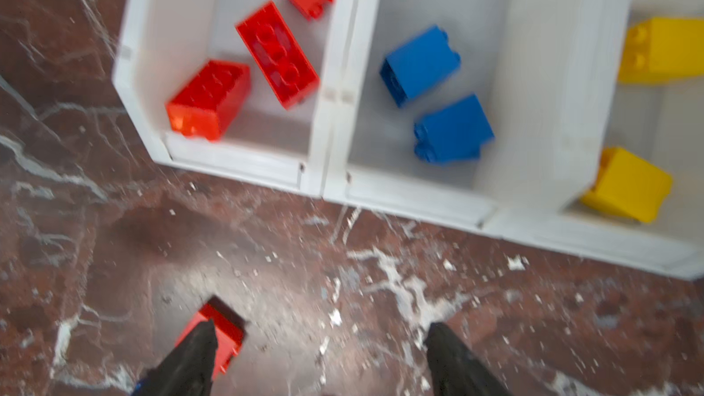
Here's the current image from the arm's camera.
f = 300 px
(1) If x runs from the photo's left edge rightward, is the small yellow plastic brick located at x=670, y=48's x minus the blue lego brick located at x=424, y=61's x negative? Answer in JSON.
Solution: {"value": "no"}
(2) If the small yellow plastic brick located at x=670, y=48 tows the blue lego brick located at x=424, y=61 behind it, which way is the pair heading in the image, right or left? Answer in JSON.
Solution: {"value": "right"}
